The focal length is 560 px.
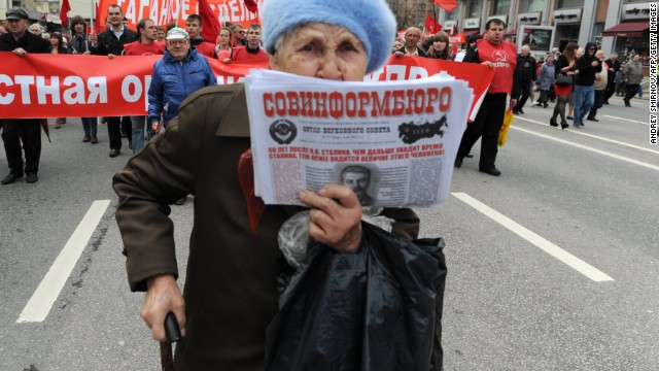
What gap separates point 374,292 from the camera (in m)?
1.18

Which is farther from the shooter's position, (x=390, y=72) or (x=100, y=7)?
(x=100, y=7)

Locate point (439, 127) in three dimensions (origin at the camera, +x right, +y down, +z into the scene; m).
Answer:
(0.23, -0.12, 1.16)

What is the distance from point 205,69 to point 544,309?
166 inches

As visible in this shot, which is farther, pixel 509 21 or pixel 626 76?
pixel 509 21

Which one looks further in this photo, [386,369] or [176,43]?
[176,43]

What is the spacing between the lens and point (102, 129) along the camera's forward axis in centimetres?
1040

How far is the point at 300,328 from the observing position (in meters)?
1.22

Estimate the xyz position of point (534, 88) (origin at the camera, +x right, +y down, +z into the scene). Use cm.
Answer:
(824, -390, 2239)

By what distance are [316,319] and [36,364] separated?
2286 mm

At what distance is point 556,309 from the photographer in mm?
3572

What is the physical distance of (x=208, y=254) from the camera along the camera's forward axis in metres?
1.43

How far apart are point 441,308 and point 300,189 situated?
0.49 metres

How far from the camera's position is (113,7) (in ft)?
29.4

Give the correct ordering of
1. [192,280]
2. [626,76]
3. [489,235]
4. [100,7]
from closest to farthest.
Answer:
[192,280] → [489,235] → [100,7] → [626,76]

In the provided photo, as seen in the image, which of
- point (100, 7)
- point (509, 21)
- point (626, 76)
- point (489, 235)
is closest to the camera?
point (489, 235)

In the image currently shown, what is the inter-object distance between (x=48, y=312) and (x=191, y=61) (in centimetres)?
336

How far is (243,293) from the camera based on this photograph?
139 cm

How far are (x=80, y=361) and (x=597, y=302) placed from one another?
10.4ft

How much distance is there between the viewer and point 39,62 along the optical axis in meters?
6.82

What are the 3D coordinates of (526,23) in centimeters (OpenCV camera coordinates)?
(1463, -1203, 4141)

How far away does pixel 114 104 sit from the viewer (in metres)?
7.29

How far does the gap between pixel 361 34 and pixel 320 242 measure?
50 centimetres
